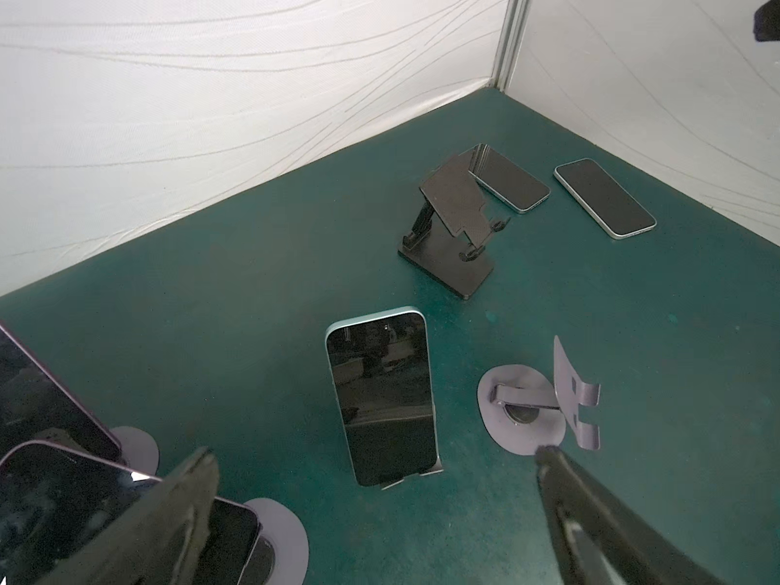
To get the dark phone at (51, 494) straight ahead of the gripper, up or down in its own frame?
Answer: Down.
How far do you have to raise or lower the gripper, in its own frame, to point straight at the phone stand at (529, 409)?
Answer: 16.4 cm down.
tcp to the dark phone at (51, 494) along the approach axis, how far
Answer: Approx. 5.0 cm.
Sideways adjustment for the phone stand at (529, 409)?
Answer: 15.5 cm right.
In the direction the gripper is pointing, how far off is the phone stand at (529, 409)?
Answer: Approx. 17.3 cm.
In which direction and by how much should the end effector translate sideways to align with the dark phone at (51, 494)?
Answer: 17.3 cm left.
